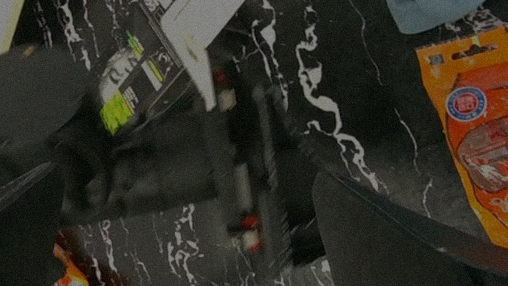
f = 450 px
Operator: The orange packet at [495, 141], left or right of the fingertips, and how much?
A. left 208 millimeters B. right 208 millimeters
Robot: B
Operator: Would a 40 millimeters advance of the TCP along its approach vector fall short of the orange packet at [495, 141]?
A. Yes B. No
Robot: A
